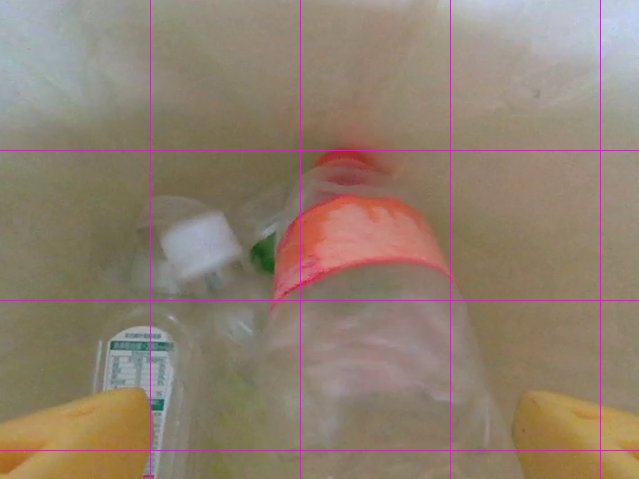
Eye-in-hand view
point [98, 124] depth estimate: 15.9 centimeters
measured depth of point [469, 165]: 15.4 centimeters
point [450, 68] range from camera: 12.5 centimeters
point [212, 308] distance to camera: 20.9 centimeters
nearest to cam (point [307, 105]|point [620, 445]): Point [620, 445]
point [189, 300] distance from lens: 21.7 centimeters
